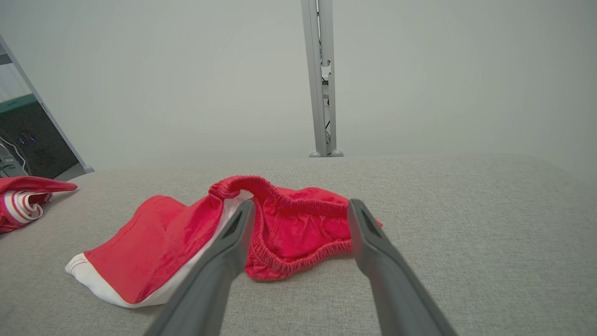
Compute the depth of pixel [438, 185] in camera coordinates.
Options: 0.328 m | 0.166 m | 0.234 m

0.328 m

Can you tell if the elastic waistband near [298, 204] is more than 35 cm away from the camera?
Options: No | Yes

No

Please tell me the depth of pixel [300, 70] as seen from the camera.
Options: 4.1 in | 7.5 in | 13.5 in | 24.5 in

24.5 in

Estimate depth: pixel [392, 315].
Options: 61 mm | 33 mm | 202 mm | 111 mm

61 mm

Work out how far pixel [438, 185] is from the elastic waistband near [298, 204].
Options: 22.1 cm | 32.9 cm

22.1 cm

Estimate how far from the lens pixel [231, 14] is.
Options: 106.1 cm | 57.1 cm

57.1 cm

